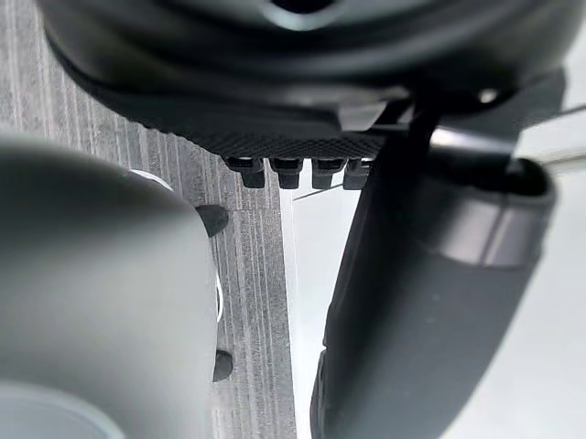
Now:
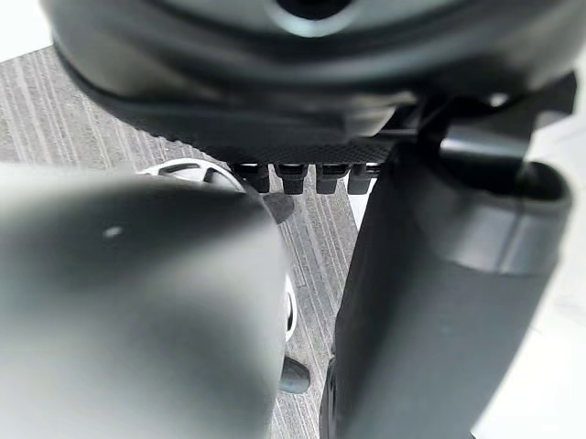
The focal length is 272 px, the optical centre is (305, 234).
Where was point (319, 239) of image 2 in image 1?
[246, 263]
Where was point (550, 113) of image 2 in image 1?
moved
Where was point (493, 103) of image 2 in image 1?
moved
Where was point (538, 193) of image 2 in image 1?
on the gripper
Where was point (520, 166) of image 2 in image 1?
on the gripper
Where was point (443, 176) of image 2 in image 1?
on the gripper
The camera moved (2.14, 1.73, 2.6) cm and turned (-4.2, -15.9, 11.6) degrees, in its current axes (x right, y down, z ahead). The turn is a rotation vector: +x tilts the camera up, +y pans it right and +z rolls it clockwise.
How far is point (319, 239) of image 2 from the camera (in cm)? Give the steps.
Same point in image 1: (246, 263)
Lens distortion: small
With the camera's turn undone = (246, 263) rotated by (4.2, 15.9, -11.6) degrees = (327, 246)
Disparity in x = 327 − 319 = 8 px, too small to triangulate
Depth by eye ≈ 61.7 cm
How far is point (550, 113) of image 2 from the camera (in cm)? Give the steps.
Same point in image 1: it moved, so can't triangulate
Depth by eye ≈ 4.8 cm
